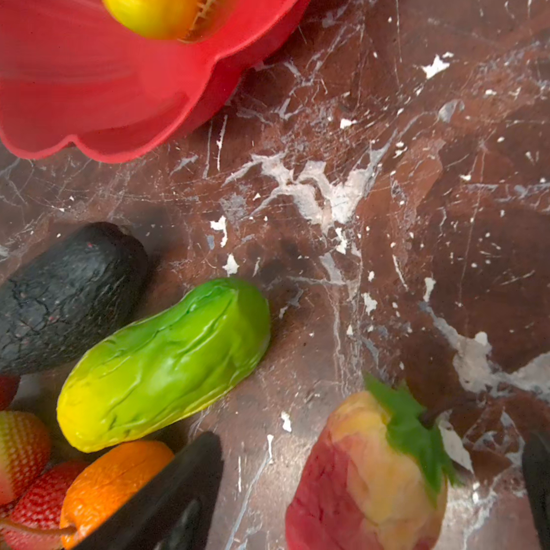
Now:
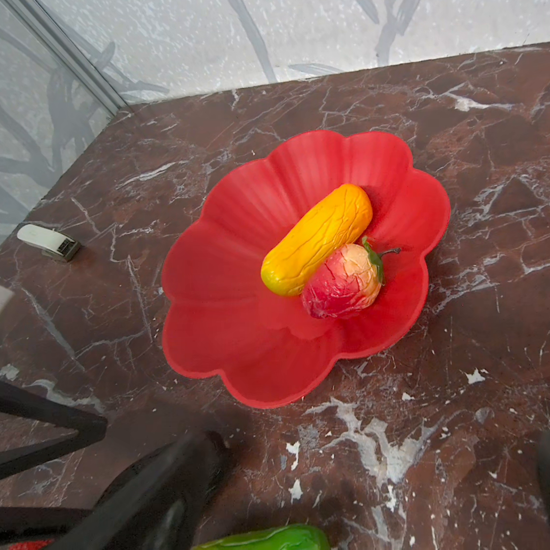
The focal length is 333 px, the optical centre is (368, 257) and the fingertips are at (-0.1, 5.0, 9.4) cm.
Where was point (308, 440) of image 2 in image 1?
[234, 210]
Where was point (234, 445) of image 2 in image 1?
[153, 242]
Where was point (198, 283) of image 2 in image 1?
[38, 56]
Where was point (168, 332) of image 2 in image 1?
[2, 120]
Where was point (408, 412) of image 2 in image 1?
[350, 140]
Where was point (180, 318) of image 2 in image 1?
[17, 98]
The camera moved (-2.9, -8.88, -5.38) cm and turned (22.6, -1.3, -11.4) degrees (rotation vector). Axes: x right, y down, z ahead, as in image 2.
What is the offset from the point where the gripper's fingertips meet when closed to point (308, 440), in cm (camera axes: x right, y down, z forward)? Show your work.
Same point in image 1: (234, 210)
Lens distortion: small, but non-square pixels can throw off triangulation
Estimated depth: about 24.1 cm
Right of the camera: about -4.4 cm
Down from the camera: about 12.4 cm
Offset = (right, down, depth) - fingertips = (-4.4, 12.4, 24.1) - (-0.1, 5.0, 9.4) = (-4.3, 7.4, 14.7) cm
Between the fingers? no
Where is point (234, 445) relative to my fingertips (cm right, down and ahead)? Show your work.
Same point in image 1: (153, 242)
Lens distortion: small, but non-square pixels can throw off triangulation
Estimated depth: about 25.4 cm
Right of the camera: about -10.2 cm
Down from the camera: about 13.5 cm
Offset = (right, down, depth) - fingertips = (-10.2, 13.5, 25.4) - (-0.1, 5.0, 9.4) = (-10.1, 8.5, 16.0) cm
Between the fingers? no
